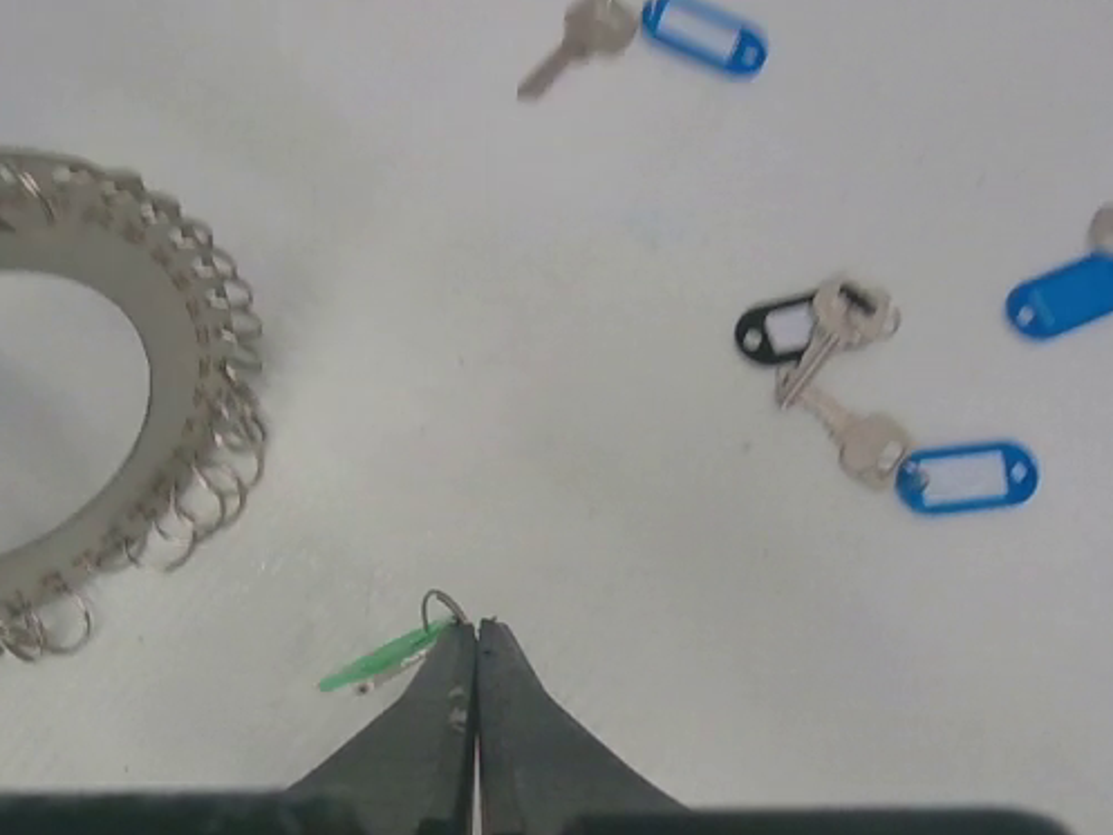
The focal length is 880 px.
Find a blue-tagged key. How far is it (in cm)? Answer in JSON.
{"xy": [952, 480], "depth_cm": 28.7}
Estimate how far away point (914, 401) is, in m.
0.29
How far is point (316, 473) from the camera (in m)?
0.28
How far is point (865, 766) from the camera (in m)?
0.27
